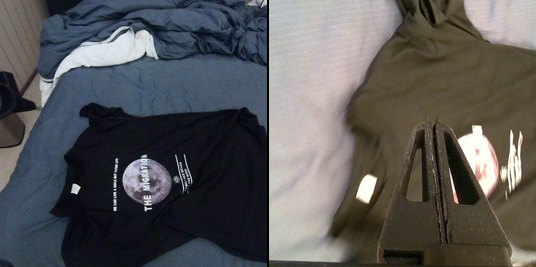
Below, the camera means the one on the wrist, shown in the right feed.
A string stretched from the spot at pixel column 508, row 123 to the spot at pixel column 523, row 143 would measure 5.8 centimeters.
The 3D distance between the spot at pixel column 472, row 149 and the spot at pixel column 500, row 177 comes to 9.0 centimeters.
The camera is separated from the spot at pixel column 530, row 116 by 48.7 centimeters.
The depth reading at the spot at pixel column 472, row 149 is 42.8 centimeters.
